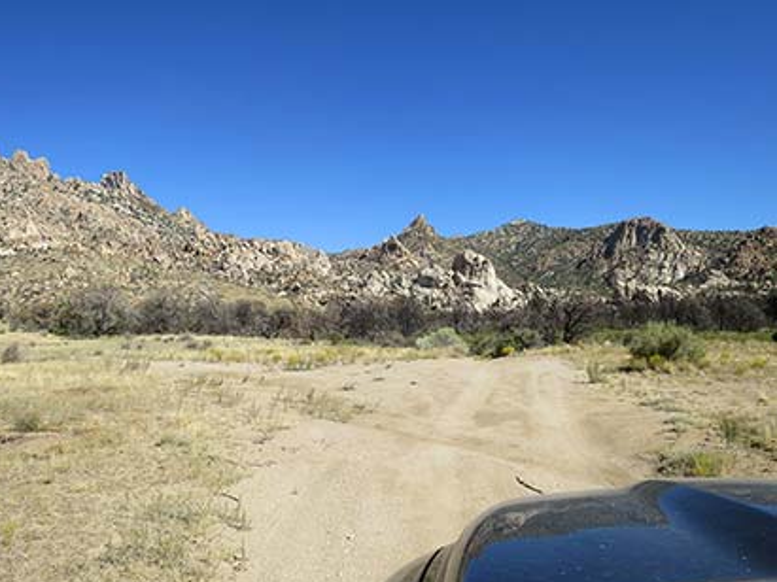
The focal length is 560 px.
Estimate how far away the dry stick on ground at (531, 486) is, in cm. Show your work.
Edges: (514, 477), (543, 494)
Real size: about 40.5 cm
Size in the image = sqrt((543 - 514)^2 + (494 - 477)^2) = 34 px
Depth = focal length * real size / size in the image = 560 * 40.5 / 34 = 667.1 cm
